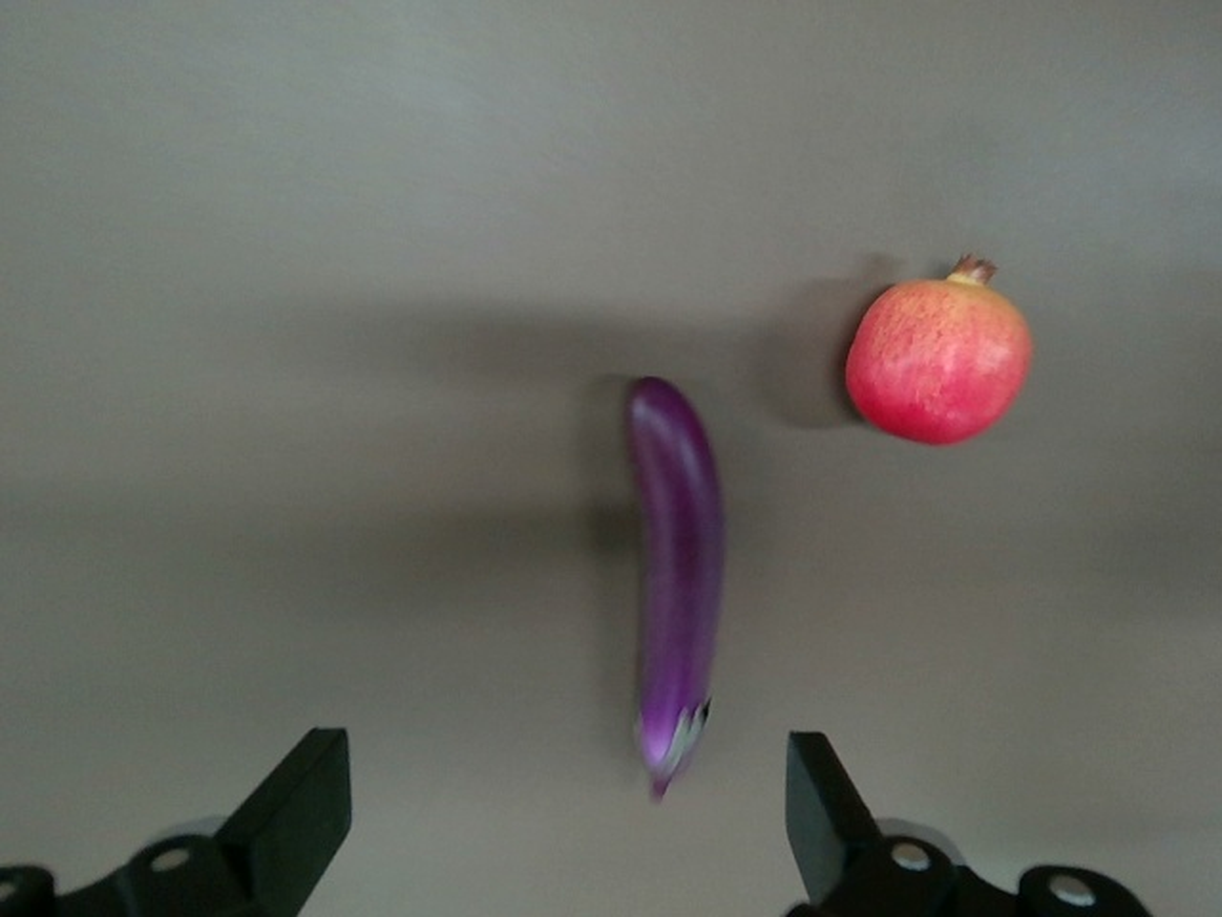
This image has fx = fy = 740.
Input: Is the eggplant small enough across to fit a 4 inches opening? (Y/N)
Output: Y
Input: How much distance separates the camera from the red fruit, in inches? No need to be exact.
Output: 12 inches
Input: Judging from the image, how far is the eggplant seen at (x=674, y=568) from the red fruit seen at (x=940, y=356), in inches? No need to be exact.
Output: 6 inches
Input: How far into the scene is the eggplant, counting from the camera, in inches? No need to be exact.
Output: 14 inches
